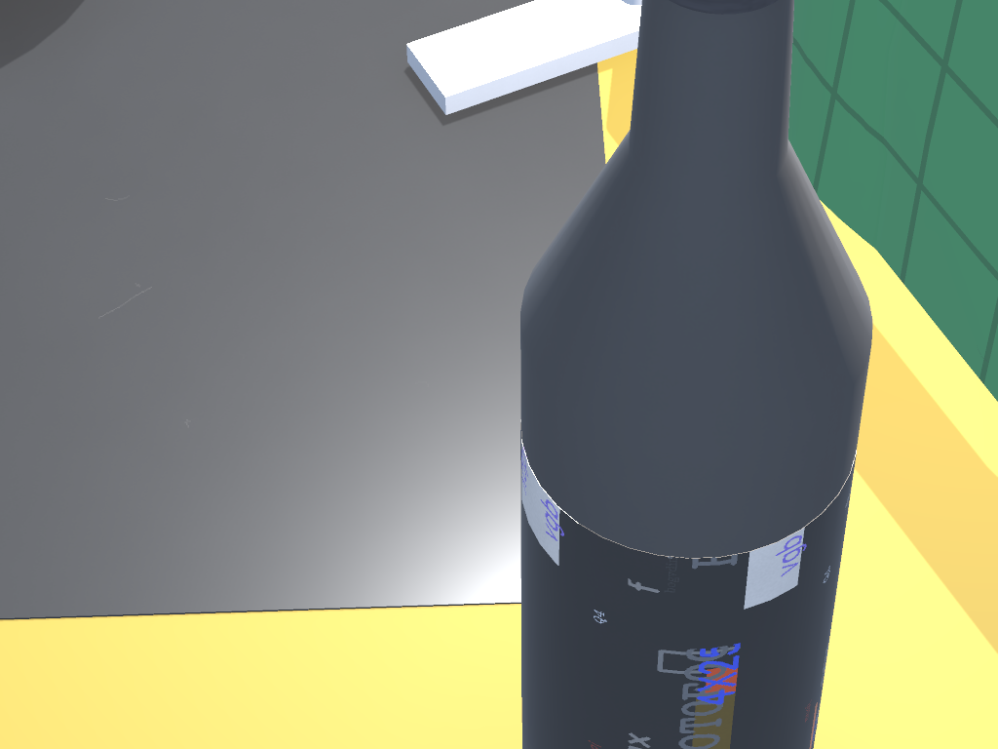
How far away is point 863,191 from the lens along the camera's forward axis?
766 mm

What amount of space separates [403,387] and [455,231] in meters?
0.07

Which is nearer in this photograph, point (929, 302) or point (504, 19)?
point (929, 302)

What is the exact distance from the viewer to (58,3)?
924 mm

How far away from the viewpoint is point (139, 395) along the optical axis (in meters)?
0.80

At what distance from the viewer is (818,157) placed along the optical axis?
781mm

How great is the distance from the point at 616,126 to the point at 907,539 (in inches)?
7.58

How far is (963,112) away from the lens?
0.70 metres

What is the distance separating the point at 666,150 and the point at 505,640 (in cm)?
25.7

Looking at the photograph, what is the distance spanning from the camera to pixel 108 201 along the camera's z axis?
0.86 m

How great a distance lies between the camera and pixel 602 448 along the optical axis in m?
0.55

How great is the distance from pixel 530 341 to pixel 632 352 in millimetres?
31

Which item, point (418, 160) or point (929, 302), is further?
point (418, 160)

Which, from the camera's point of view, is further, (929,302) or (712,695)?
(929,302)

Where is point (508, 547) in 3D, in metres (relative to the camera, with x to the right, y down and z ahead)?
(0.003, 0.050, 0.762)

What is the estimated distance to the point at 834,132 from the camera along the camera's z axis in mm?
768

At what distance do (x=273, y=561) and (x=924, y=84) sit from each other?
0.23 m

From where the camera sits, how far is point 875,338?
816mm

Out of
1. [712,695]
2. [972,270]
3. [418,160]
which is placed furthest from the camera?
[418,160]

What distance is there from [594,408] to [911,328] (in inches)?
11.50

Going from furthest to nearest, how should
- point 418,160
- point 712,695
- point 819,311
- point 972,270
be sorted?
point 418,160
point 972,270
point 712,695
point 819,311

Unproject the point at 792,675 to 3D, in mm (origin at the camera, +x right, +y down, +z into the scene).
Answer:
(69, 71, 622)

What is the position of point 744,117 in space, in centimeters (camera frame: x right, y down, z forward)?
(4.7, -4.9, 50.7)
